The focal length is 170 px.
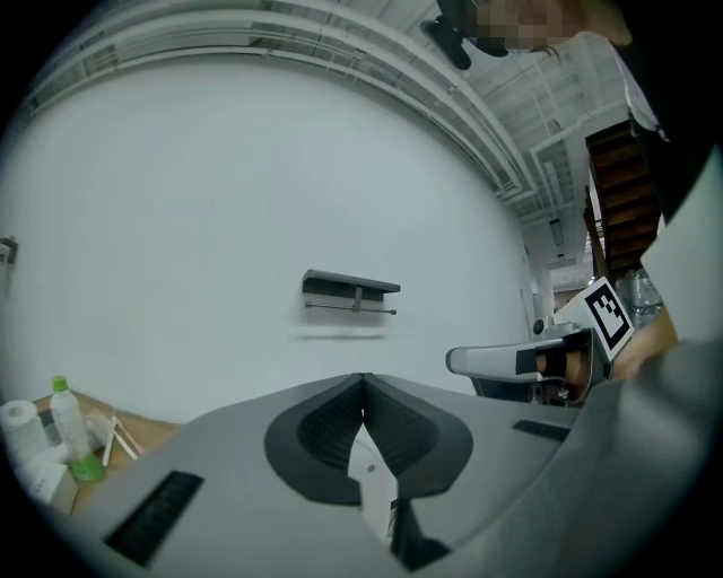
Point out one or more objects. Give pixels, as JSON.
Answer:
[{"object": "green bottle", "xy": [69, 435]}, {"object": "shelf", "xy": [351, 288]}]

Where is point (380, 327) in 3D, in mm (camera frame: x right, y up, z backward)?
(71, -129, -573)

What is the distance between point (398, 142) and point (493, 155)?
58.49 inches

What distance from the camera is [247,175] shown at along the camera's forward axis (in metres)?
0.43

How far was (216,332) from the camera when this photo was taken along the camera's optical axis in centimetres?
35.0

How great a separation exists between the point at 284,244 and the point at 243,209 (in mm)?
167

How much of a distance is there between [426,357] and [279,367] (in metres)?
0.55

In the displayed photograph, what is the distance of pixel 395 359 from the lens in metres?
0.58

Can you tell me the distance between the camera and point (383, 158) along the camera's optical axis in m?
0.73

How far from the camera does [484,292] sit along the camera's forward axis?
3.204 feet

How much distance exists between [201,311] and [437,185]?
4.175 feet

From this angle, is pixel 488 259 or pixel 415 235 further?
pixel 488 259

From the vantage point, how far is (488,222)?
4.058ft

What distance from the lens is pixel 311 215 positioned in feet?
1.69

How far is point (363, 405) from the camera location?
0.331ft

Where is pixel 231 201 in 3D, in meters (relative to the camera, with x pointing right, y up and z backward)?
(-0.380, 0.264, -0.403)

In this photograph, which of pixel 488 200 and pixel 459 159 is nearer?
pixel 459 159

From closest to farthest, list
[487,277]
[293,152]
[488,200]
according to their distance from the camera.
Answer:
[293,152], [487,277], [488,200]
